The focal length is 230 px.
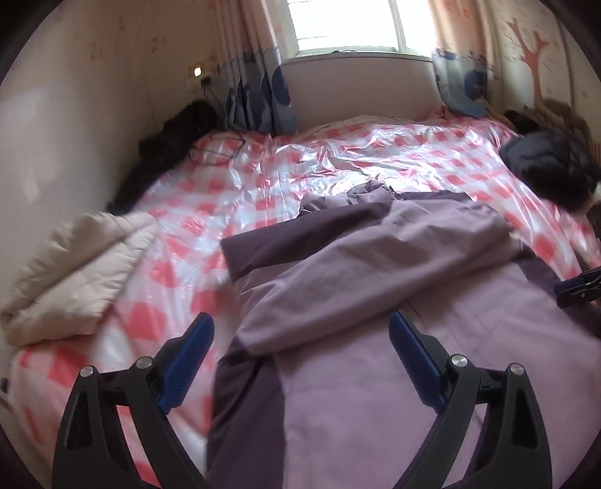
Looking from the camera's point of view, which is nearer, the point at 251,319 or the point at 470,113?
the point at 251,319

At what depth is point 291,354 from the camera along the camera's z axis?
235 mm

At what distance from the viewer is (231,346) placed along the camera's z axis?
24.1 centimetres

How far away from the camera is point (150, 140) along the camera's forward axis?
0.651 meters

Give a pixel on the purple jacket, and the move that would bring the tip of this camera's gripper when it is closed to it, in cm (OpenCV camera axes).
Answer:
(376, 271), offset (8.2, -1.5, 11.1)

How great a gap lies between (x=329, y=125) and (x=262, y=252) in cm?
90.0

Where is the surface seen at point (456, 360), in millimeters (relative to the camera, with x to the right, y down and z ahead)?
(58, 40, 64)

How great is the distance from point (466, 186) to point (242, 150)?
752 millimetres

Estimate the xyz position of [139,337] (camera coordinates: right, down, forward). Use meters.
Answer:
(-0.191, 0.100, 0.211)

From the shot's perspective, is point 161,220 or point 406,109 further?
point 406,109

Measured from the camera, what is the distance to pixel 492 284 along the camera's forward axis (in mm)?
225

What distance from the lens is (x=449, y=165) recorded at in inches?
23.38

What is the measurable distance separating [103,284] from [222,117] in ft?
3.082

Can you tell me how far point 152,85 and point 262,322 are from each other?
1.316m

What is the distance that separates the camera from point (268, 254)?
0.324 m

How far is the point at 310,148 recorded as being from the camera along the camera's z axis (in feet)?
2.638

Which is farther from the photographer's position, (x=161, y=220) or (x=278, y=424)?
(x=161, y=220)

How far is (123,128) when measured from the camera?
664 mm
